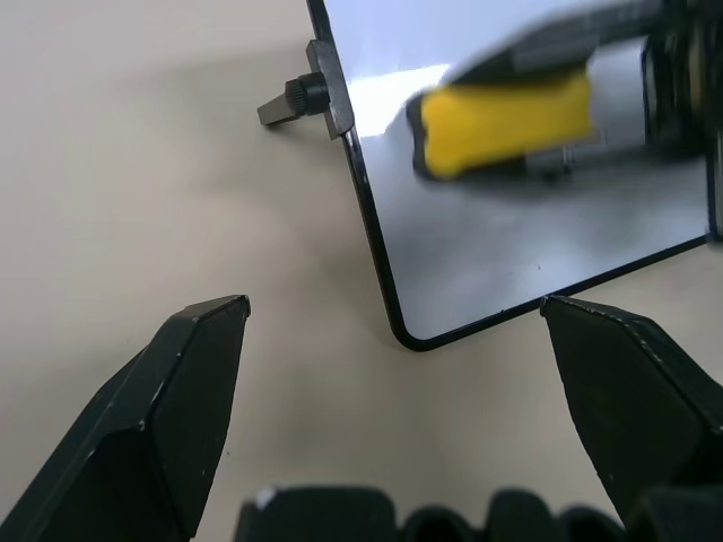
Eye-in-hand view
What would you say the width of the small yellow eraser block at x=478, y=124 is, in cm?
2.8 centimetres
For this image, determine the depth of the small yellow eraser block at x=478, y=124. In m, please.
0.177 metres
